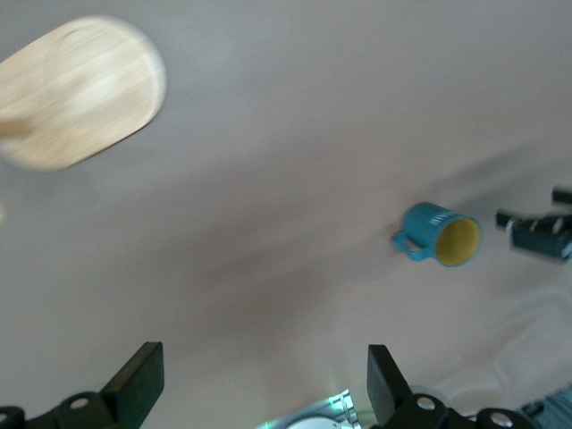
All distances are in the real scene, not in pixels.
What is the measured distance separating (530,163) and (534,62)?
16.6 cm

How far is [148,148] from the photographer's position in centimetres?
45.9

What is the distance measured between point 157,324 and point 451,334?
1.811 ft

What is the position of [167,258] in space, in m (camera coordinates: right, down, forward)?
(-0.179, 0.059, 0.510)

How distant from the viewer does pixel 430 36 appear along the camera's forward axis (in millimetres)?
499

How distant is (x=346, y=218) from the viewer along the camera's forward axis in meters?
0.557

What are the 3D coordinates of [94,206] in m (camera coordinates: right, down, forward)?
(-0.263, -0.017, 0.465)

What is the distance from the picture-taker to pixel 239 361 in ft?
1.941

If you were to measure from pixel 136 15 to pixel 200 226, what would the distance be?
278 millimetres

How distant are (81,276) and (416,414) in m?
0.513

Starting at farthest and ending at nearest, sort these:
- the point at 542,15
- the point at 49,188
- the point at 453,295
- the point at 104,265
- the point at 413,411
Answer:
the point at 453,295 → the point at 542,15 → the point at 104,265 → the point at 49,188 → the point at 413,411

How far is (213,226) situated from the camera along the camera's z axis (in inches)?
20.11

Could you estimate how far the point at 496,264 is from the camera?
0.657m

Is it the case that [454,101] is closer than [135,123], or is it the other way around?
[135,123]

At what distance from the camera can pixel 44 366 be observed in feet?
1.695

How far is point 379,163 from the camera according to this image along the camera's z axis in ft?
1.774
